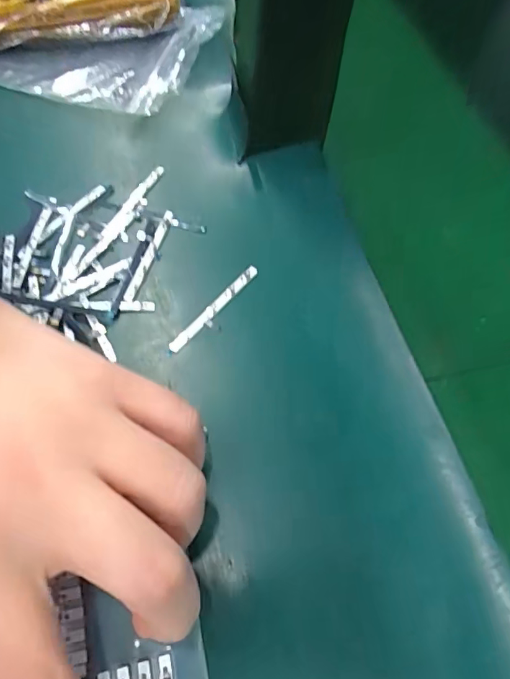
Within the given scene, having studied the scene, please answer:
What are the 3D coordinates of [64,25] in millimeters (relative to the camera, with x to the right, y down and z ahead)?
(-125, -205, 311)

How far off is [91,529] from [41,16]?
32.6 cm

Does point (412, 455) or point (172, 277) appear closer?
point (412, 455)

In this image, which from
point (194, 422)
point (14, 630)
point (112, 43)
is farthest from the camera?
point (112, 43)

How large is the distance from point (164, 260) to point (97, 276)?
3.3 centimetres

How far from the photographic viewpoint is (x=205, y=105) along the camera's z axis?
0.301 meters

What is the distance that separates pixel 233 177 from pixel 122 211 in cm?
6.4

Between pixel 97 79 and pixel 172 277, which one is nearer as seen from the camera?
pixel 172 277

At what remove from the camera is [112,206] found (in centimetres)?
25.4

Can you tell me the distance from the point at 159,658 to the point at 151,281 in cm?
15.3

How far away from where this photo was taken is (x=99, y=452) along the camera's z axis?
5.52 inches

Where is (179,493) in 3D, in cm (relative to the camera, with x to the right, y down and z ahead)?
(-2.2, 4.6, 14.1)

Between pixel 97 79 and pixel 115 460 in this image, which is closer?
pixel 115 460

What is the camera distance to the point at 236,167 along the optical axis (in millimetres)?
267

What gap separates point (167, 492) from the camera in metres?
0.140

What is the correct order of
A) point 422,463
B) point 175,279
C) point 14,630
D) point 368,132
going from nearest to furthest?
point 14,630 → point 422,463 → point 175,279 → point 368,132

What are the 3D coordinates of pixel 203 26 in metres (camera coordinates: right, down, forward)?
(-0.035, -0.213, 0.324)

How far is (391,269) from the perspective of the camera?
25.5 centimetres

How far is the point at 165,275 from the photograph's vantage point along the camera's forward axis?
0.233 meters

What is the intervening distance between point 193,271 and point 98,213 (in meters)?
0.065

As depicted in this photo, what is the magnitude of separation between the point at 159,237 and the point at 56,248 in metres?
0.051

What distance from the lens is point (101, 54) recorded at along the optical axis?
0.316 metres

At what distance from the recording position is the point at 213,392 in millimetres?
210
